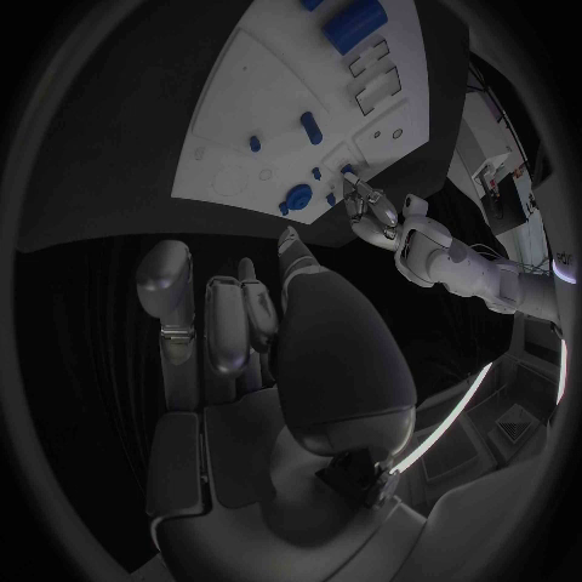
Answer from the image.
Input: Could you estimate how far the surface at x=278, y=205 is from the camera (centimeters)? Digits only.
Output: 35.7
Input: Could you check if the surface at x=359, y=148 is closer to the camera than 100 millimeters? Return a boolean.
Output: False
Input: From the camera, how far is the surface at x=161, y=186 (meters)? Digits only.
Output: 0.190
